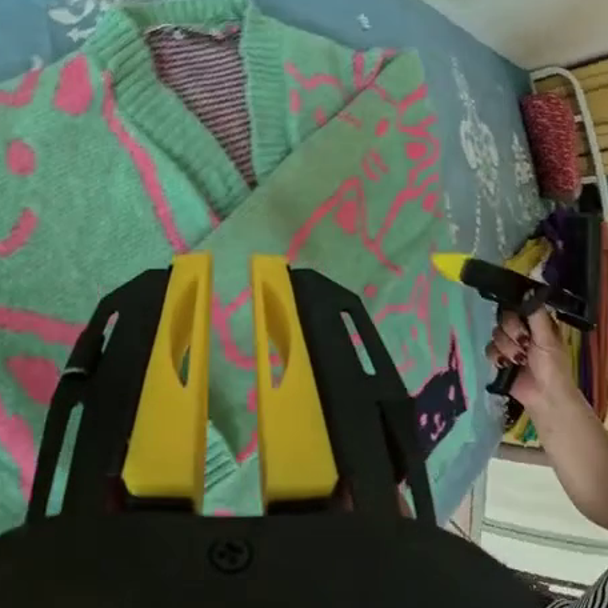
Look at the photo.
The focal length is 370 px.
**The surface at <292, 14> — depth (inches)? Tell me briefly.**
The depth of the surface at <292, 14> is 14.3 in.

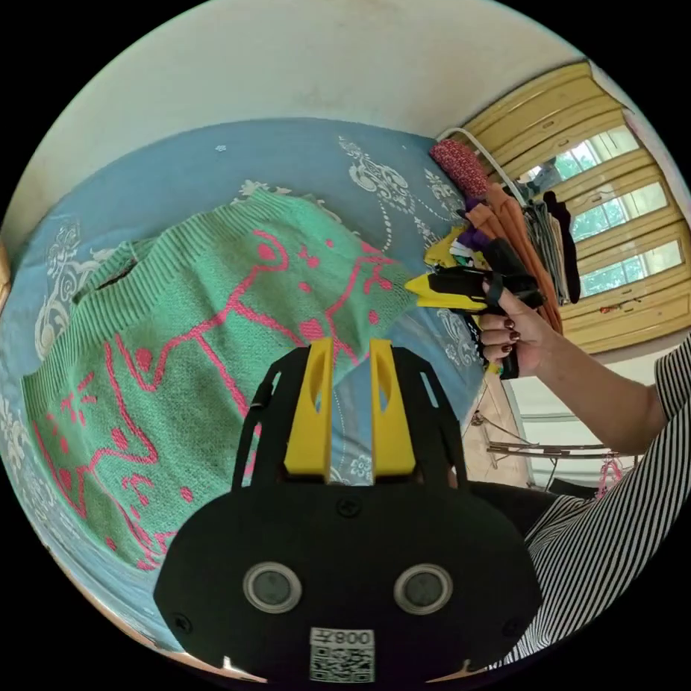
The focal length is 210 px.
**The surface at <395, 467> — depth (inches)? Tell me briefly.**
The depth of the surface at <395, 467> is 2.4 in.

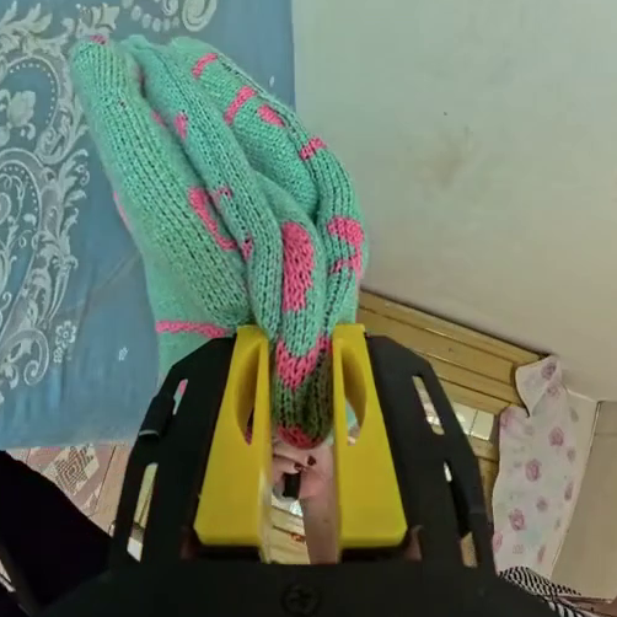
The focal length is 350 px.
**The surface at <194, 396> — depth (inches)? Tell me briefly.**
The depth of the surface at <194, 396> is 3.4 in.

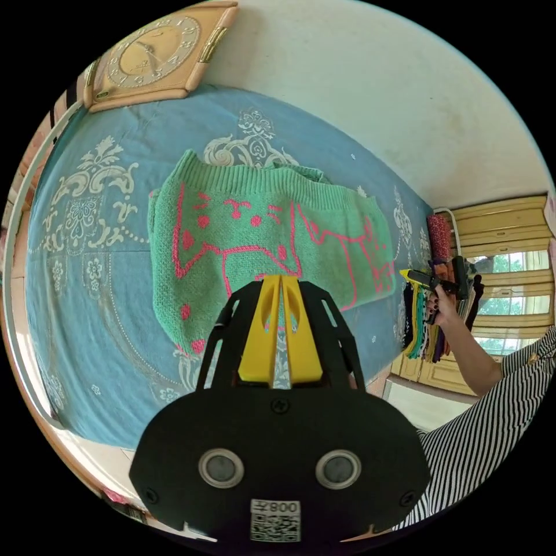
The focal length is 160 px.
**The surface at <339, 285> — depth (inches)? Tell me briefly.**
The depth of the surface at <339, 285> is 13.4 in.

